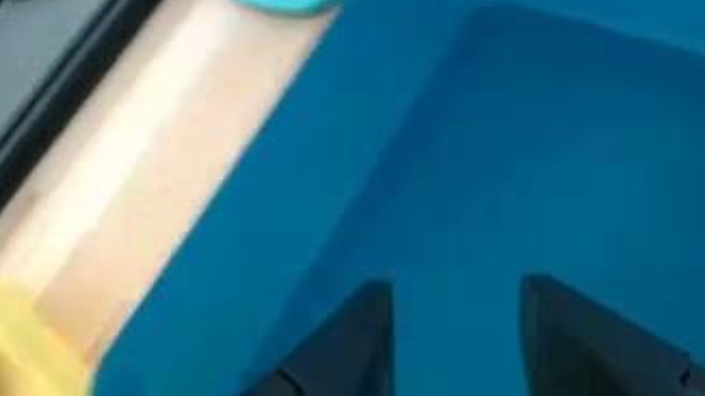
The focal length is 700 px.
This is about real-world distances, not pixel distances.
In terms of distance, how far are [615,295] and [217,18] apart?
27.0cm

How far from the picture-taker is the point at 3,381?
35.7 cm

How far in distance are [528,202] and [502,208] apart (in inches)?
0.44

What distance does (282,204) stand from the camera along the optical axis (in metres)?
0.293

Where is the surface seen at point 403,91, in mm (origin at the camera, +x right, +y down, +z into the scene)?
(24, -49, 323)

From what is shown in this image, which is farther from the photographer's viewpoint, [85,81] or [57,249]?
[85,81]

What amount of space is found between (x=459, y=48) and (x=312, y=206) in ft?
0.347

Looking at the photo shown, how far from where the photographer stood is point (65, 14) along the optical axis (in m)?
1.946

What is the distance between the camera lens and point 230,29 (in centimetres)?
40.1

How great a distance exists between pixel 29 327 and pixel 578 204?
25.6cm

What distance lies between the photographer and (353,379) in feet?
0.236

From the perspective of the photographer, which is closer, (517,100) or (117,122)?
(517,100)

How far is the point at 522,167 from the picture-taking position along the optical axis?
298 mm

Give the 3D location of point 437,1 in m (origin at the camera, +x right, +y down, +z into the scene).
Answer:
(0.039, -0.090, 0.316)

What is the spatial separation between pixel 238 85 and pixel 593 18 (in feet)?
0.608

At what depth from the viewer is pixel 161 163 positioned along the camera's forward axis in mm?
378

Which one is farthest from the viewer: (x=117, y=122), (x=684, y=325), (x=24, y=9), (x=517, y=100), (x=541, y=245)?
(x=24, y=9)

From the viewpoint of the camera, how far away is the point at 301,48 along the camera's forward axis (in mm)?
374

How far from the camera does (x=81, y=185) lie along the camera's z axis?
395 mm

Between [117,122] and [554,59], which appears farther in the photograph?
[117,122]

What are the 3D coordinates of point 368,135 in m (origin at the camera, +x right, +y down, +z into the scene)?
(0.008, -0.028, 0.316)

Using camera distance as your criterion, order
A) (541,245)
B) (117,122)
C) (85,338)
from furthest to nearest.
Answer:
1. (117,122)
2. (85,338)
3. (541,245)

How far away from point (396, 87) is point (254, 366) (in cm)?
13.9
